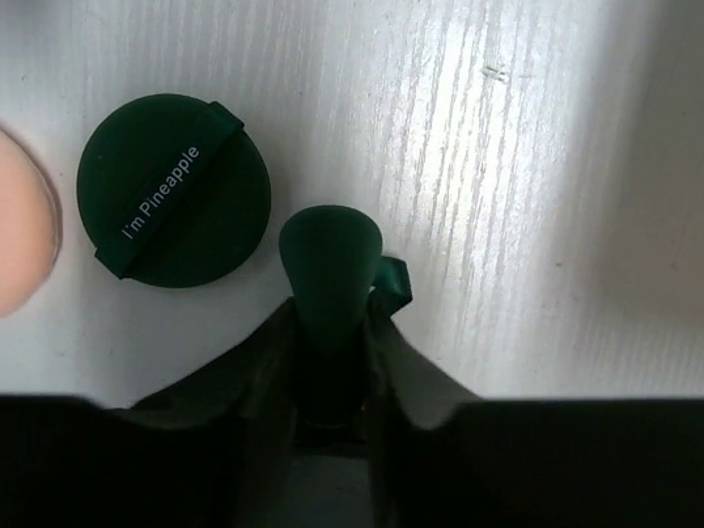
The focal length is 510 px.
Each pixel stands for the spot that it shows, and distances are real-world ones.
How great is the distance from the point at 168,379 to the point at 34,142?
0.251ft

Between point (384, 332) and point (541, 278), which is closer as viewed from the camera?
point (384, 332)

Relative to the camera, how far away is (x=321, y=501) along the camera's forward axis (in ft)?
0.49

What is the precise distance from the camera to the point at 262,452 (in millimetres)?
92

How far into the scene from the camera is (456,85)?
13.7 cm

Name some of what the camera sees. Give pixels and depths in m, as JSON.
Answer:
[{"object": "dark green disc", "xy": [330, 252], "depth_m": 0.130}]

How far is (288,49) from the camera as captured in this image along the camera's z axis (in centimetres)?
13.4

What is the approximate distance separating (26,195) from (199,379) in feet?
0.28

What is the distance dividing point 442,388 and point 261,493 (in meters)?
0.04

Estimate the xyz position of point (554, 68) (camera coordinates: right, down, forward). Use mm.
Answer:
(55, -53, 137)

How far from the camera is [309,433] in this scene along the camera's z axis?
0.475 ft

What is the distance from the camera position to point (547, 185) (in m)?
0.14

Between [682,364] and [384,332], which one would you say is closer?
[384,332]

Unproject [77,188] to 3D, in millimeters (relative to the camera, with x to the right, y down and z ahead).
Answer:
(-74, -20, 137)

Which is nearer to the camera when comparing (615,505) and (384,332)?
(615,505)

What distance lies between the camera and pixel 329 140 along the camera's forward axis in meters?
0.14

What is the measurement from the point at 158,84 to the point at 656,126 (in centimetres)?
13.7

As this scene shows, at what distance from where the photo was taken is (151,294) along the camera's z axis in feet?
0.49
